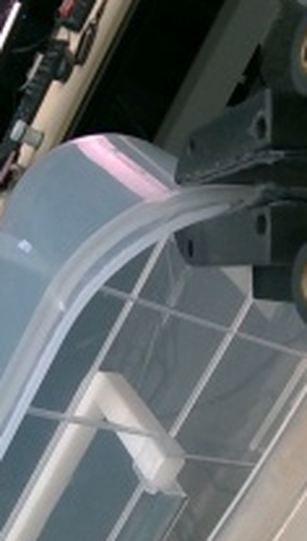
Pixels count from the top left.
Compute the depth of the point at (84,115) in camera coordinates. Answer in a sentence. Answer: The distance between the lens and the point at (84,115) is 0.93 m.
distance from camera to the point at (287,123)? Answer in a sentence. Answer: The point at (287,123) is at a depth of 0.08 m.
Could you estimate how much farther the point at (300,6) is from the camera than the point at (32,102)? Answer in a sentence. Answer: Subtracting the depth of the point at (32,102) from that of the point at (300,6) gives 0.24 m.
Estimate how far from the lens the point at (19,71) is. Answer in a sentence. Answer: The photo places the point at (19,71) at a depth of 1.48 m.
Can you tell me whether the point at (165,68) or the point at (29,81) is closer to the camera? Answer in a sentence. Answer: Of the two, the point at (165,68) and the point at (29,81), the one nearest the camera is the point at (29,81).
